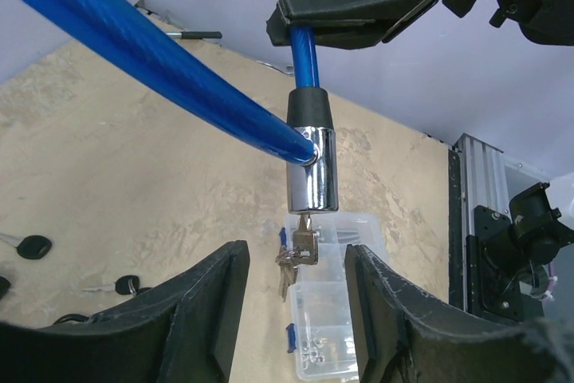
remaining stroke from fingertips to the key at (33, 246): 0.120 m
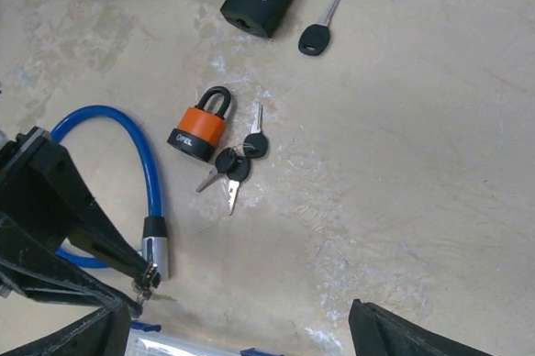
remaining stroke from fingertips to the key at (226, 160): 0.226 m
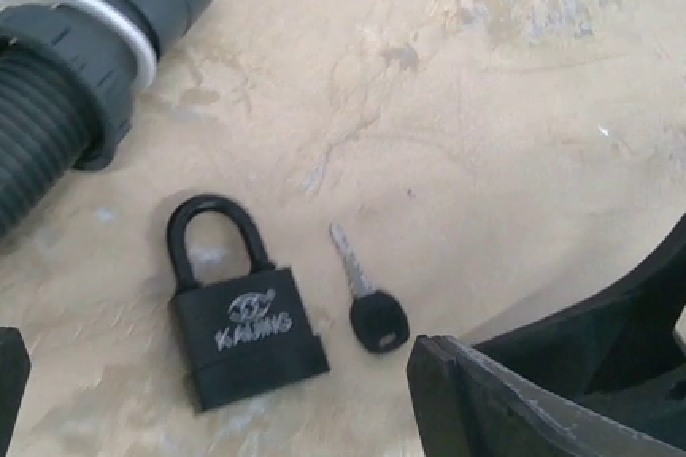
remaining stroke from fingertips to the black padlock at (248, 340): 0.068 m
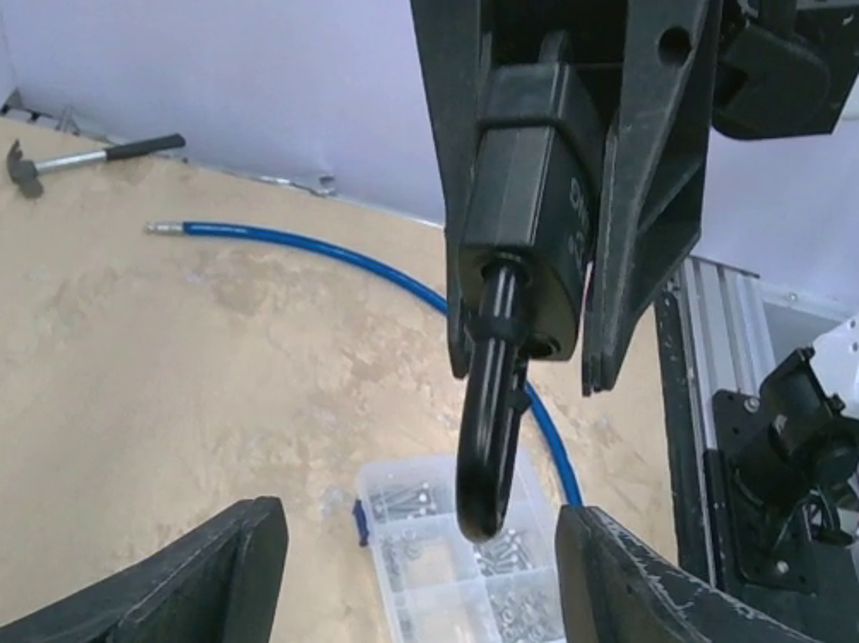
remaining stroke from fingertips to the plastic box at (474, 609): 0.141 m
